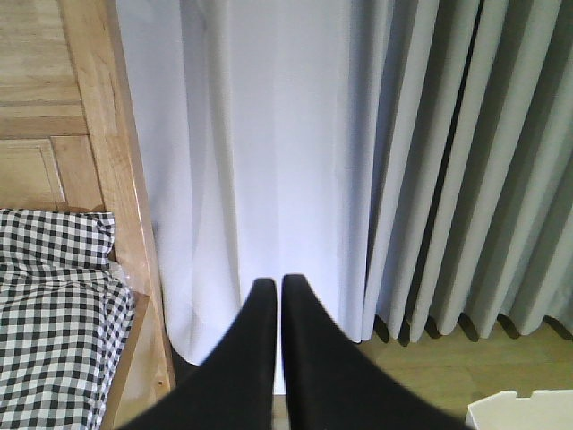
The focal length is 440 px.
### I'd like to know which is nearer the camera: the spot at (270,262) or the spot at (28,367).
The spot at (28,367).

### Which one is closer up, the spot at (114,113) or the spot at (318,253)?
The spot at (114,113).

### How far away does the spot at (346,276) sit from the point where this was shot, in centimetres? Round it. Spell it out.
One hundred eight centimetres.

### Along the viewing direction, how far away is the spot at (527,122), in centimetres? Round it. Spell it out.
One hundred six centimetres.

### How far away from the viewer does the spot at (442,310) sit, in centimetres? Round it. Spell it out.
One hundred twenty-nine centimetres.

